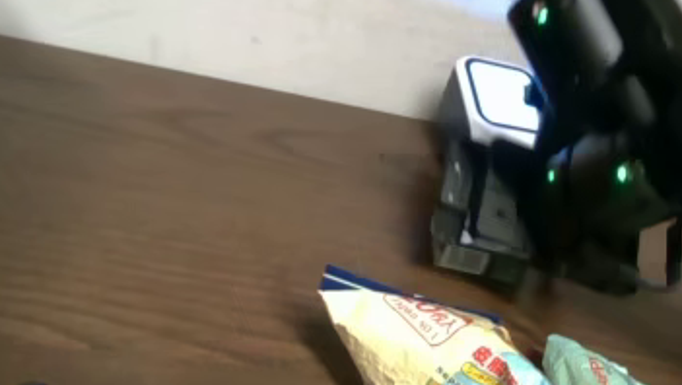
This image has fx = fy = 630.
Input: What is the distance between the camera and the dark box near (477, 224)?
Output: 36.1 centimeters
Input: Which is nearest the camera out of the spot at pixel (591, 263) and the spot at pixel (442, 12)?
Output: the spot at pixel (591, 263)
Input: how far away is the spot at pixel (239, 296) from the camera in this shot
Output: 35.7 centimeters
